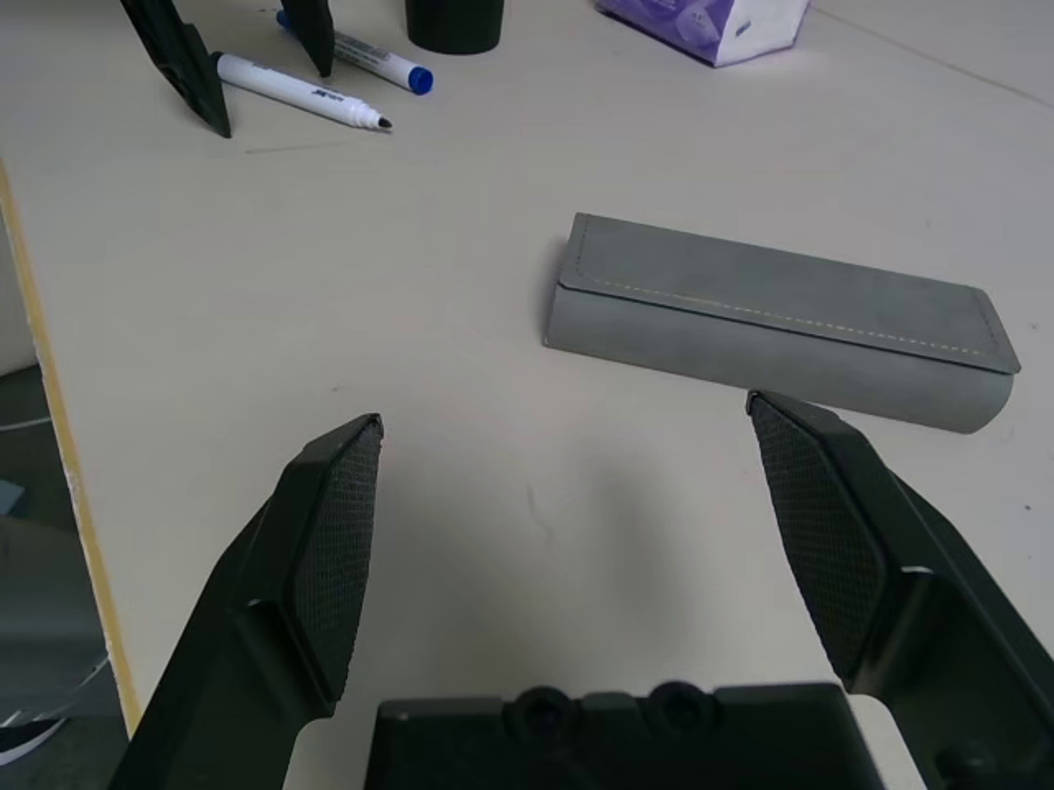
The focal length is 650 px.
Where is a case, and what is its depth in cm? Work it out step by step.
Pixel: (774, 321)
Endpoints: (558, 275), (1020, 371)
Span in pixels = sqrt((1020 - 558)**2 + (371 - 275)**2) = 472 px
Real span ~ 15.6 cm
Depth = focal length * real span / span in pixels = 650 * 15.6 / 472 = 21.5 cm
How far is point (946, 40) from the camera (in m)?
0.511
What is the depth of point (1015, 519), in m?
0.205
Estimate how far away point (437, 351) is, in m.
0.233
